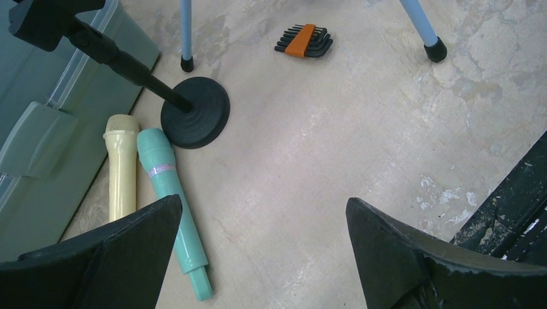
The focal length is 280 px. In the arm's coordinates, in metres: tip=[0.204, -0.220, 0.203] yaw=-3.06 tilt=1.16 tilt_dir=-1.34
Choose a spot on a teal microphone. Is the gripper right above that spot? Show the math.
Teal microphone: at (156, 152)
Going straight down, the gripper lands at: (323, 223)
Gap right in the picture ≈ -0.212 m
Gap up in the picture ≈ 0.092 m
Picture right, in the arm's axes = (cos(yaw), sin(yaw)) = (cos(-3.06), sin(-3.06)) = (-0.997, -0.082)
Picture up, in the arm's axes = (-sin(yaw), cos(yaw)) = (0.082, -0.997)
Move = gap right × picture right + gap up × picture up = -0.212 × (-0.997, -0.082) + 0.092 × (0.082, -0.997) = (0.219, -0.074) m
Goal = tip + move = (0.204, -0.220) + (0.219, -0.074) = (0.423, -0.294) m
Distance to move = √(0.219² + (-0.074)²) = 0.231 m
Lined up (within 0.02 m)? 0.231 ≥ 0.02, so no
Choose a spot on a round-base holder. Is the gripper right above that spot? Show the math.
Round-base holder: at (192, 128)
Going straight down, the gripper lands at: (323, 223)
Gap right in the picture ≈ -0.174 m
Gap up in the picture ≈ 0.130 m
Picture right, in the arm's axes = (cos(yaw), sin(yaw)) = (cos(-3.06), sin(-3.06)) = (-0.997, -0.082)
Picture up, in the arm's axes = (-sin(yaw), cos(yaw)) = (0.082, -0.997)
Move = gap right × picture right + gap up × picture up = -0.174 × (-0.997, -0.082) + 0.130 × (0.082, -0.997) = (0.184, -0.115) m
Goal = tip + move = (0.204, -0.220) + (0.184, -0.115) = (0.388, -0.335) m
Distance to move = √(0.184² + (-0.115)²) = 0.217 m
Lined up (within 0.02 m)? 0.217 ≥ 0.02, so no
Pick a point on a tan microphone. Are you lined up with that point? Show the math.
Tan microphone: at (122, 125)
Going straight down, the gripper lands at: (323, 223)
Gap right in the picture ≈ -0.276 m
Gap up in the picture ≈ 0.136 m
Picture right, in the arm's axes = (cos(yaw), sin(yaw)) = (cos(-3.06), sin(-3.06)) = (-0.997, -0.082)
Picture up, in the arm's axes = (-sin(yaw), cos(yaw)) = (0.082, -0.997)
Move = gap right × picture right + gap up × picture up = -0.276 × (-0.997, -0.082) + 0.136 × (0.082, -0.997) = (0.286, -0.113) m
Goal = tip + move = (0.204, -0.220) + (0.286, -0.113) = (0.490, -0.333) m
Distance to move = √(0.286² + (-0.113)²) = 0.308 m
Lined up (within 0.02 m)? 0.308 ≥ 0.02, so no
